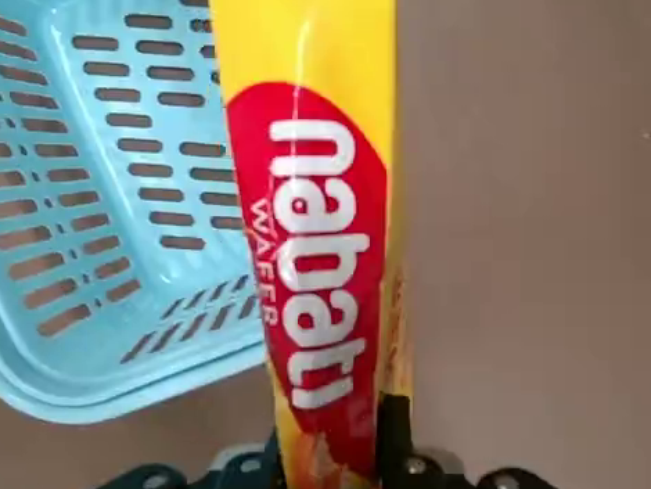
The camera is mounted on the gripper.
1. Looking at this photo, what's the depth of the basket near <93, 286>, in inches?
That's 14.9 in.
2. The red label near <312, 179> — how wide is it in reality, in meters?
It's about 0.021 m across.
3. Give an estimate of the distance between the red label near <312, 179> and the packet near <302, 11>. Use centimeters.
The distance is about 2.4 cm.
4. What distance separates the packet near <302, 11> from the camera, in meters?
Maybe 0.077 m.
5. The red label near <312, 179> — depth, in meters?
Looks like 0.084 m.
